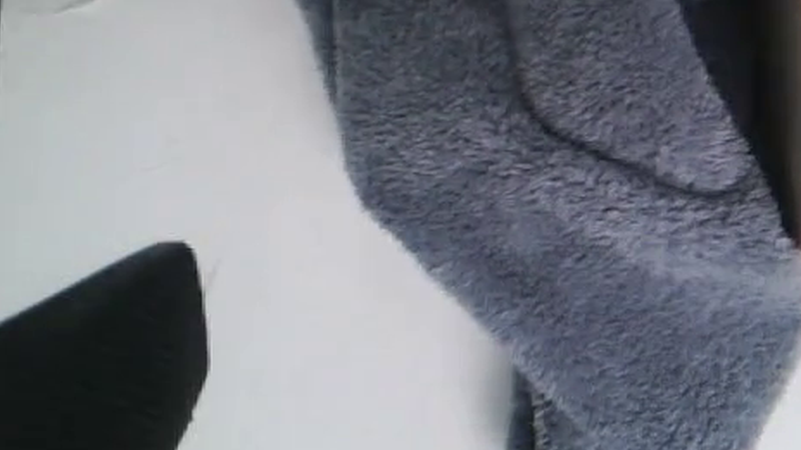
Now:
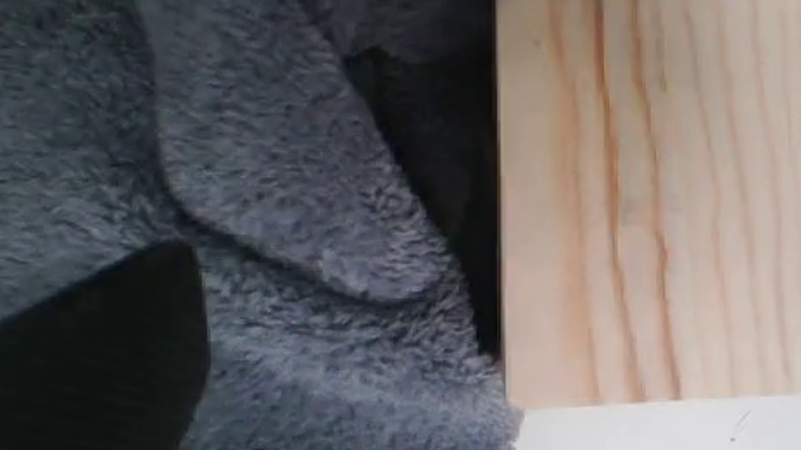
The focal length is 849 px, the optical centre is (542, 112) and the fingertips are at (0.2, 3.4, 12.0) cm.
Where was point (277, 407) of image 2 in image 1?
[623, 286]
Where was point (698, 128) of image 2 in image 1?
out of view
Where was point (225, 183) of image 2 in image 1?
[585, 95]
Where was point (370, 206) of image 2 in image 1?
[696, 107]
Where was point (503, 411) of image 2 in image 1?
out of view
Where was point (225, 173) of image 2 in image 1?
[585, 86]
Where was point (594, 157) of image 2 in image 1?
out of view
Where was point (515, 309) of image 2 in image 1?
out of view
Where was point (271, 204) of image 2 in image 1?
[622, 109]
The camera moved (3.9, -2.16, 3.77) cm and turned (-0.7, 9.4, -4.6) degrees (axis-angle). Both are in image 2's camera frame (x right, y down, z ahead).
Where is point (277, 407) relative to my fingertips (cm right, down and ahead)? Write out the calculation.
Same point in image 1: (623, 286)
Lens distortion: small
With the camera's turn undone = (623, 286) rotated by (0.7, -9.4, 4.6) degrees = (470, 275)
Parallax in x = 470 - 277 = 193 px
Pixels from centre = 470 - 542 = -72 px
Depth = (focal length × move right - pixels from centre × move ahead) / parallax = (849 × 3.9 - (-72) × 3.77) / 193 = (3311.1 - (-271.44)) / 193 = 3582.54 / 193 = 18.6 cm
Right of the camera = (x - centre x) × depth / focal length = (277 - 542) × 18.6 / 849 = -5.8 cm
Down from the camera = (y - centre y) × depth / focal length = (407 - 112) × 18.6 / 849 = 6.5 cm
From the fingertips = (right, down, depth) - fingertips = (-5.8, 6.5, 18.6) - (0.2, 3.4, 12.0) = (-6.0, 3.1, 6.6) cm
Between the fingers? no
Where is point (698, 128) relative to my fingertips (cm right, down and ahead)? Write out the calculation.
Same point in image 1: out of view, so can't triangulate
Depth by eye ≈ 15.4 cm
Right of the camera = (x - centre x) × depth / focal length = (698 - 542) × 15.4 / 849 = 2.8 cm
Down from the camera = (y - centre y) × depth / focal length = (128 - 112) × 15.4 / 849 = 0.3 cm
From the fingertips = (right, down, depth) - fingertips = (2.8, 0.3, 15.4) - (0.2, 3.4, 12.0) = (2.6, -3.1, 3.4) cm
Between the fingers? no
